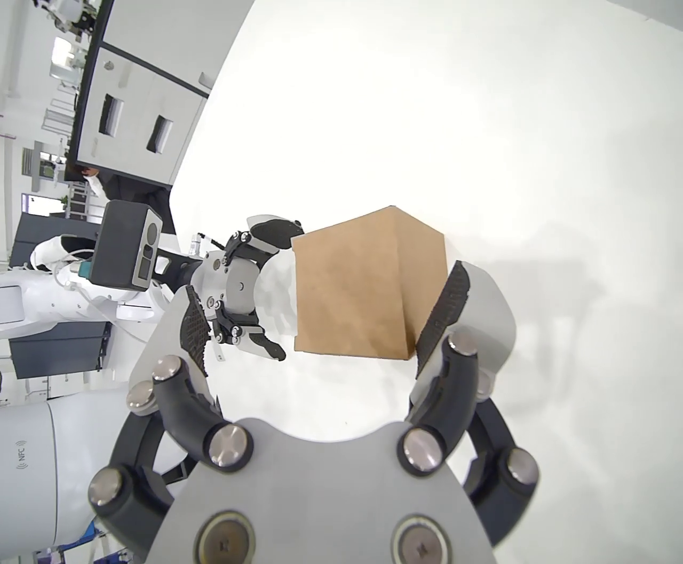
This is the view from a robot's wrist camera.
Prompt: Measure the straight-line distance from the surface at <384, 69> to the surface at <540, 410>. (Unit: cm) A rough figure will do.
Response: 31 cm

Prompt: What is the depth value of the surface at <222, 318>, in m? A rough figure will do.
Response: 0.25 m

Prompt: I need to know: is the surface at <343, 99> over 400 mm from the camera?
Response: no

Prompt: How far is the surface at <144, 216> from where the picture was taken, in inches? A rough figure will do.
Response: 8 in

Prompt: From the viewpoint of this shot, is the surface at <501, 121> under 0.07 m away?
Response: no

